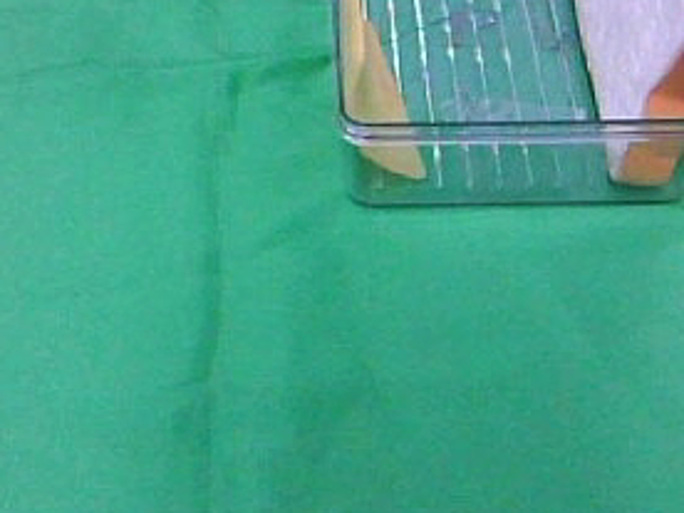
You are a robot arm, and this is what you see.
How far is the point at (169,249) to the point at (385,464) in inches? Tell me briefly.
roughly 4.3 inches

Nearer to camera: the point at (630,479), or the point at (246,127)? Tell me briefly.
The point at (630,479), by the look of it.

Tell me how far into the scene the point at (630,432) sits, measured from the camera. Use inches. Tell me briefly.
Maybe 15.7 inches.

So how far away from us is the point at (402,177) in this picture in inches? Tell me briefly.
Approximately 17.2 inches.

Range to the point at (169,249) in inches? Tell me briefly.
17.0 inches or so.

